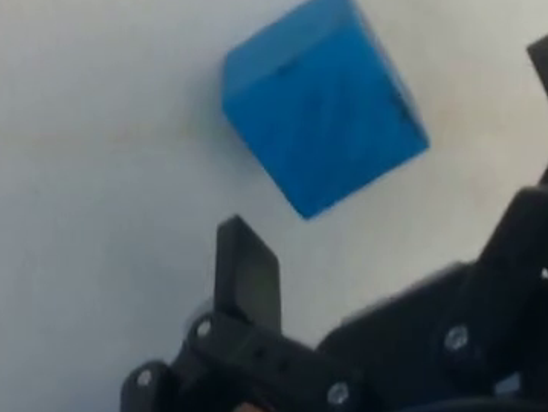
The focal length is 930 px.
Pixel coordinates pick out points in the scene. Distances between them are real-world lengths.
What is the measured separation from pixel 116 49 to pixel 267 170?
75 mm

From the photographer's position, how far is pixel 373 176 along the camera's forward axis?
29.7 centimetres

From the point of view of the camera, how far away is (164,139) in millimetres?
344

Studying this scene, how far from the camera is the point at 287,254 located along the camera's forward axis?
0.367 meters

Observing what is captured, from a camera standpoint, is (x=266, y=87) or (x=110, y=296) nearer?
(x=266, y=87)

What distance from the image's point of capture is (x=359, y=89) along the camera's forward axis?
283mm

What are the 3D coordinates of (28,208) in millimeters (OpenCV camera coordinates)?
(-93, 1, 355)

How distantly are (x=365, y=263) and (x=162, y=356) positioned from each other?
0.095 m

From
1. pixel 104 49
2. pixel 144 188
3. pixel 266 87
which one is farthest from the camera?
pixel 144 188

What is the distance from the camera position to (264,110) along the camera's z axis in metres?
0.286

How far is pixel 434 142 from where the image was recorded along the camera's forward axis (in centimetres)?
34.7

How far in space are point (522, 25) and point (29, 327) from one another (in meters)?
0.223

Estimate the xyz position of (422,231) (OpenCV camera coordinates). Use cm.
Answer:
(5.8, 1.0, 36.3)

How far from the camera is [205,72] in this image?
333mm

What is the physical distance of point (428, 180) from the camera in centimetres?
35.3

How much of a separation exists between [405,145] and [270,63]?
0.160 feet

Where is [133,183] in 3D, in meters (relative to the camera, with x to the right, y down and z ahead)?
(-0.053, -0.008, 0.351)

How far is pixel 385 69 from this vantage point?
0.919ft

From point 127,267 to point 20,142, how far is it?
0.063 meters

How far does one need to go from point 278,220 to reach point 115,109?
2.93 inches

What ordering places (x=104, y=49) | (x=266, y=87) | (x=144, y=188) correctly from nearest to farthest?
1. (x=266, y=87)
2. (x=104, y=49)
3. (x=144, y=188)

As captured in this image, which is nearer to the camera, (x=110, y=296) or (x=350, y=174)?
(x=350, y=174)

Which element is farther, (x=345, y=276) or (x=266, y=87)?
(x=345, y=276)
